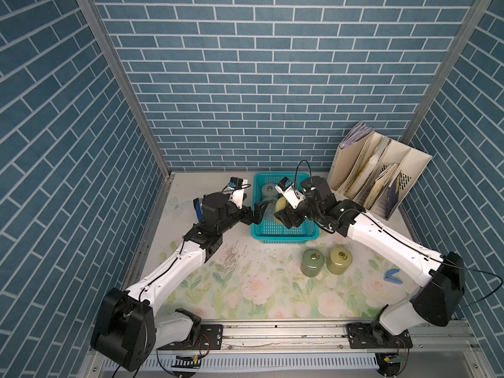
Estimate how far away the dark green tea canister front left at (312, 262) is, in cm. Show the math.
True size ~ 8.3 cm
Endpoints: (301, 257), (322, 267)
Size in pixels = sqrt((322 - 301)**2 + (267 - 257)**2) = 23 px
Focal length ~ 230 px
Distance from the camera = focal length * true size / size in pixels = 230 * 8.3 / 23 = 83.0 cm
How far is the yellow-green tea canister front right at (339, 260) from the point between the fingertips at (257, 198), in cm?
37.3
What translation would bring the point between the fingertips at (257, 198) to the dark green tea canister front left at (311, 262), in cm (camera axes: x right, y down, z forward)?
19.5, 23.3, 4.3
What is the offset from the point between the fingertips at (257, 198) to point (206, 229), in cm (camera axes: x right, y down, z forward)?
-13.1, 8.0, -16.4
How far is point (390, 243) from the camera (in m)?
0.487
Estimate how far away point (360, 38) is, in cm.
79.3
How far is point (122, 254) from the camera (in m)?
0.895
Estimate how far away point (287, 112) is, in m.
1.004
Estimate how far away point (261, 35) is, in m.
0.781
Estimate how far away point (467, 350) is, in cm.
74.0
